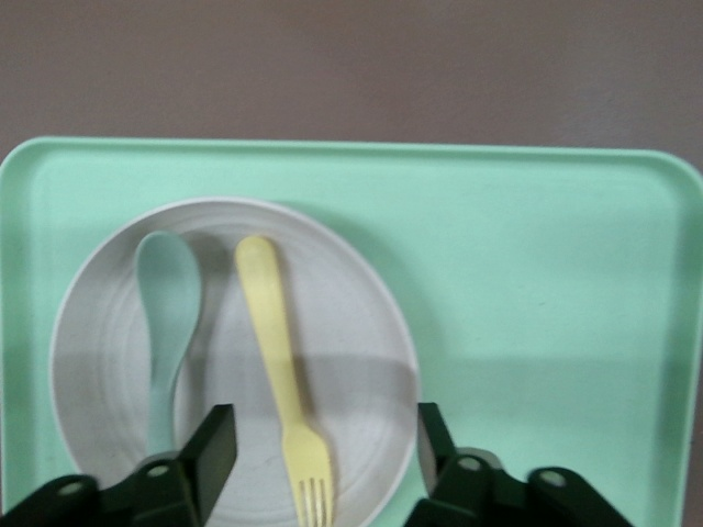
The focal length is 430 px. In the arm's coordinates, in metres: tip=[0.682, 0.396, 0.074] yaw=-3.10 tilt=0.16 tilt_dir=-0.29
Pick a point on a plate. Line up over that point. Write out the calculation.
Plate: at (355, 351)
Where the gripper would land: (352, 367)
Gap right in the picture ~ 0.001 m
Gap up in the picture ~ 0.008 m
Picture right, in the arm's axes = (cos(yaw), sin(yaw)) = (cos(-3.10), sin(-3.10)) = (-0.999, -0.042)
Picture up, in the arm's axes = (-sin(yaw), cos(yaw)) = (0.042, -0.999)
Move = gap right * picture right + gap up * picture up = 0.001 * (-0.999, -0.042) + 0.008 * (0.042, -0.999) = (-0.001, -0.008) m
Goal = tip + move = (0.682, 0.396) + (-0.001, -0.008) = (0.681, 0.388) m
Length of the move = sqrt((-0.001)**2 + (-0.008)**2) = 0.008 m
Lined up to begin with (within 0.02 m)? 0.008 < 0.02, so yes
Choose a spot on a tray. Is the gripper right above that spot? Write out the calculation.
Tray: at (540, 268)
Where the gripper would land: (352, 367)
Gap right in the picture ~ 0.098 m
Gap up in the picture ~ 0.053 m
Picture right, in the arm's axes = (cos(yaw), sin(yaw)) = (cos(-3.10), sin(-3.10)) = (-0.999, -0.042)
Picture up, in the arm's axes = (-sin(yaw), cos(yaw)) = (0.042, -0.999)
Move = gap right * picture right + gap up * picture up = 0.098 * (-0.999, -0.042) + 0.053 * (0.042, -0.999) = (-0.096, -0.057) m
Goal = tip + move = (0.682, 0.396) + (-0.096, -0.057) = (0.586, 0.339) m
Length of the move = sqrt((-0.096)**2 + (-0.057)**2) = 0.112 m
Lined up (within 0.02 m)? 0.112 >= 0.02, so no
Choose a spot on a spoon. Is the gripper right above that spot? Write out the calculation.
Spoon: at (169, 280)
Where the gripper would land: (352, 367)
Gap right in the picture ~ -0.094 m
Gap up in the picture ~ 0.048 m
Picture right, in the arm's axes = (cos(yaw), sin(yaw)) = (cos(-3.10), sin(-3.10)) = (-0.999, -0.042)
Picture up, in the arm's axes = (-sin(yaw), cos(yaw)) = (0.042, -0.999)
Move = gap right * picture right + gap up * picture up = -0.094 * (-0.999, -0.042) + 0.048 * (0.042, -0.999) = (0.096, -0.044) m
Goal = tip + move = (0.682, 0.396) + (0.096, -0.044) = (0.778, 0.352) m
Length of the move = sqrt(0.096**2 + (-0.044)**2) = 0.106 m
Lined up (within 0.02 m)? 0.106 >= 0.02, so no
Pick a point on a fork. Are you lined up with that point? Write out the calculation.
Fork: at (305, 455)
Where the gripper would land: (352, 367)
Gap right in the picture ~ -0.025 m
Gap up in the picture ~ -0.049 m
Picture right, in the arm's axes = (cos(yaw), sin(yaw)) = (cos(-3.10), sin(-3.10)) = (-0.999, -0.042)
Picture up, in the arm's axes = (-sin(yaw), cos(yaw)) = (0.042, -0.999)
Move = gap right * picture right + gap up * picture up = -0.025 * (-0.999, -0.042) + (-0.049) * (0.042, -0.999) = (0.023, 0.050) m
Goal = tip + move = (0.682, 0.396) + (0.023, 0.050) = (0.705, 0.446) m
Length of the move = sqrt(0.023**2 + 0.050**2) = 0.055 m
Lined up (within 0.02 m)? 0.055 >= 0.02, so no
